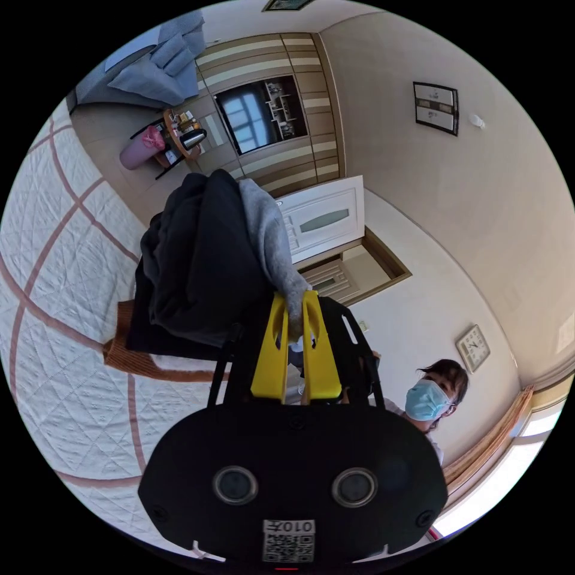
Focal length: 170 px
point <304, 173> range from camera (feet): 9
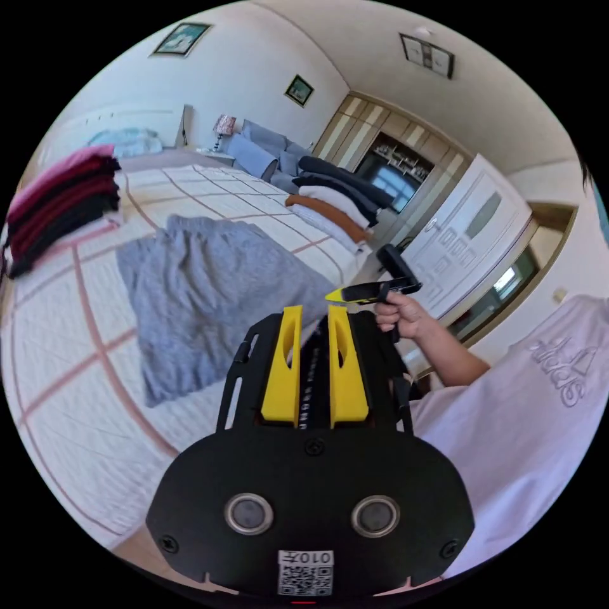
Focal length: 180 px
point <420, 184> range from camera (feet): 8
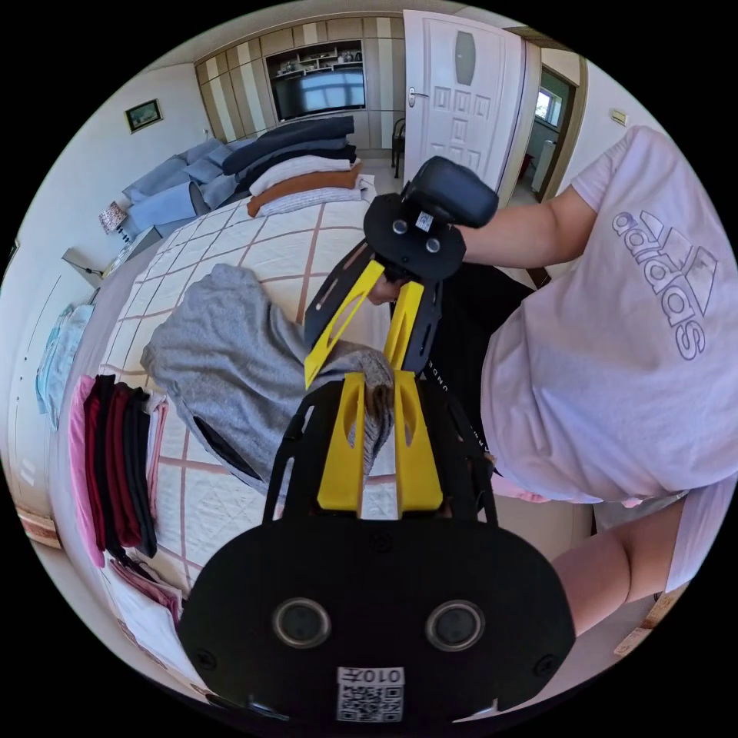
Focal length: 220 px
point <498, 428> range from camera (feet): 1
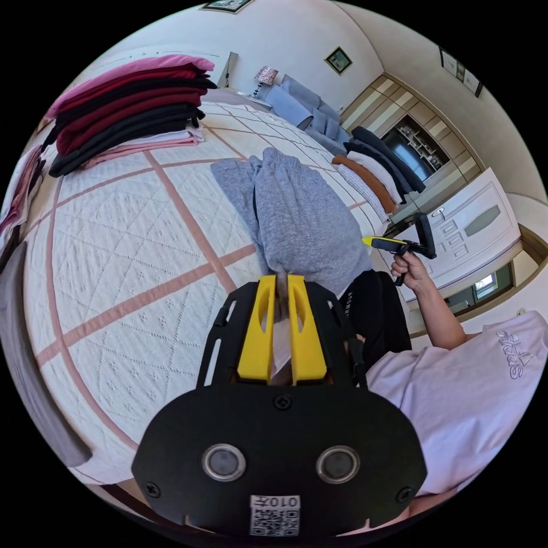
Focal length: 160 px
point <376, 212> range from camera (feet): 2
